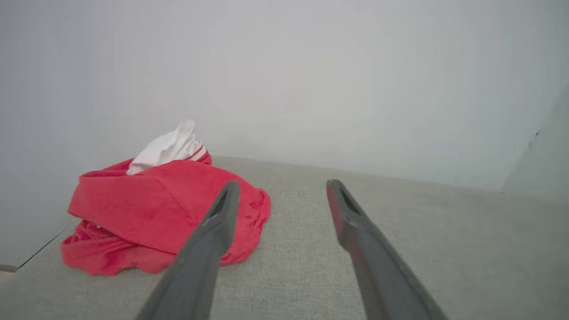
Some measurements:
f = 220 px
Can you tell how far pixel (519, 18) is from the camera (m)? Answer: 0.487 m
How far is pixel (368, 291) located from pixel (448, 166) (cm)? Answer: 76.7 cm
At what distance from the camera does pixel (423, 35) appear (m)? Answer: 0.513 m
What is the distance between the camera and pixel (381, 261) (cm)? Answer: 6.5 cm
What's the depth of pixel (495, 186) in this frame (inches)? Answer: 26.9 in
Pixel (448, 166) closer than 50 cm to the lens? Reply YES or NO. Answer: NO
